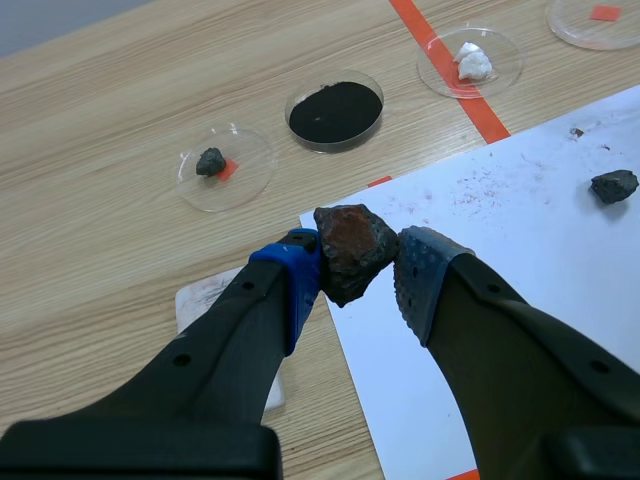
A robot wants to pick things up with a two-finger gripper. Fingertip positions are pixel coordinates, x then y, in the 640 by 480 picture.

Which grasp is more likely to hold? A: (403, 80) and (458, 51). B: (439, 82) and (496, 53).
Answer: B

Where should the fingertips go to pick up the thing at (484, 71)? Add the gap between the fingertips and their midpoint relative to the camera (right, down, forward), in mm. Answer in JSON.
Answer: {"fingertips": [[444, 78], [491, 56]], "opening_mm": 49, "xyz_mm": [130, -162, 352]}

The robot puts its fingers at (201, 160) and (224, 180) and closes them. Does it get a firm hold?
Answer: Yes

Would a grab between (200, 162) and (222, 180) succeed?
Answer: Yes

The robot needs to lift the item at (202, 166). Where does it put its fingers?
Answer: [[197, 154], [233, 183]]

